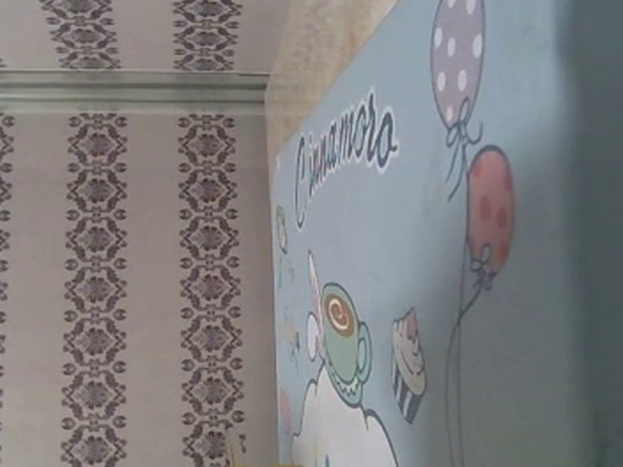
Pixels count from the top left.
From the lens, the spot at pixel (11, 107) is about 82.5 centimetres away.
A string stretched from the spot at pixel (489, 239) to the spot at pixel (468, 138) would measure 1.2 centimetres.
The spot at pixel (489, 239) sits 7.3 centimetres from the camera.
Between the spot at pixel (499, 453) and the spot at pixel (107, 45), the distance is 77.8 centimetres.
